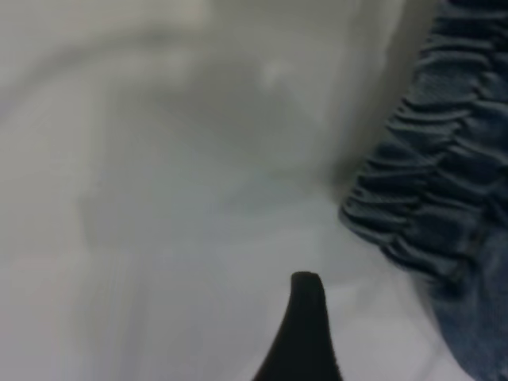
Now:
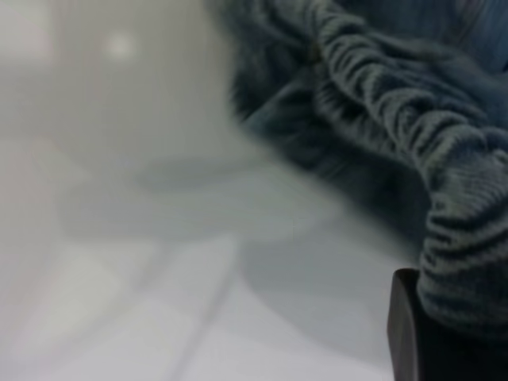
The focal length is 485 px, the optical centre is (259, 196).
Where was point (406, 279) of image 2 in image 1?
on the gripper
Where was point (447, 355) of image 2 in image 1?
on the gripper
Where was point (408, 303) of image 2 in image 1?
on the gripper
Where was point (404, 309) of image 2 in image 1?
on the gripper
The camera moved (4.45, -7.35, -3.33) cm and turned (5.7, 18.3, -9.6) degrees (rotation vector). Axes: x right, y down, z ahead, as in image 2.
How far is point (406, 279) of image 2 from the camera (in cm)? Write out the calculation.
Match in image 1: it moves with the camera, so can't triangulate
Estimated depth: about 12.2 cm
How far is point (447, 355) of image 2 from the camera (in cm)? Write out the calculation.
Match in image 1: it moves with the camera, so can't triangulate
Estimated depth: about 9.1 cm
